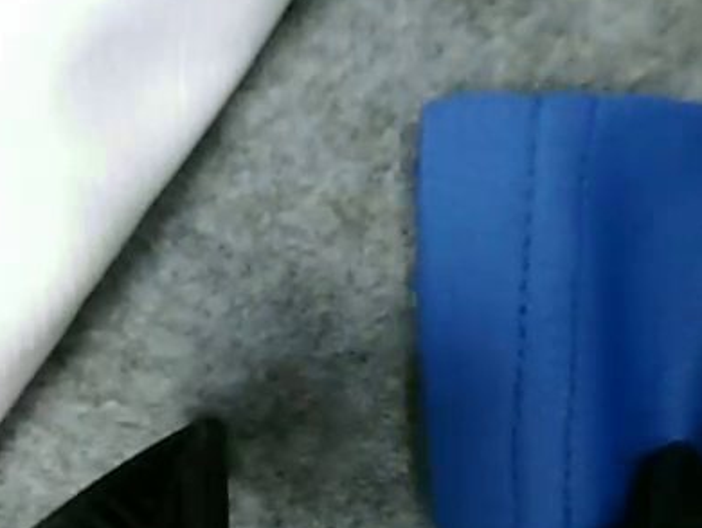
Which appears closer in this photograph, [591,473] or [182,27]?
[182,27]

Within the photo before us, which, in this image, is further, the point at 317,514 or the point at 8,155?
the point at 317,514

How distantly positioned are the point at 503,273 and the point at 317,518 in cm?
4.6

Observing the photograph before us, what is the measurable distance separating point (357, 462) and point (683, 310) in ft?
0.156

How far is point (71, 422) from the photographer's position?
0.112m

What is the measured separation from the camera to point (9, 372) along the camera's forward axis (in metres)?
0.104

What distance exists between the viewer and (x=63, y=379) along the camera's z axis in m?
0.109

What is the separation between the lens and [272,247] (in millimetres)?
104

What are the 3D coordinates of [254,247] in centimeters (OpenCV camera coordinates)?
(-1.2, -0.2, 10.4)

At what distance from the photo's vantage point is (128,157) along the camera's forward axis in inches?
3.71

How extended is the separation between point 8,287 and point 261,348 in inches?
1.32

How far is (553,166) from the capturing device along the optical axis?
0.330 ft

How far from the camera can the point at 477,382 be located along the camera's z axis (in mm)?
110

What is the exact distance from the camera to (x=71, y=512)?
96 mm

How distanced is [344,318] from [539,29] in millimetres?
41

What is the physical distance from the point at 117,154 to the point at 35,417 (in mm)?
43

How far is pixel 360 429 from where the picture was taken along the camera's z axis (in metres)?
0.115

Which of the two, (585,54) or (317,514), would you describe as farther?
(317,514)

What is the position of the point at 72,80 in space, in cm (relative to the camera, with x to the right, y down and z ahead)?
(-3.1, -2.0, 9.0)

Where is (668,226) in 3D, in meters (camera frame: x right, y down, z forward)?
(0.039, -0.004, 0.107)

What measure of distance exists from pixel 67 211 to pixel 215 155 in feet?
0.063
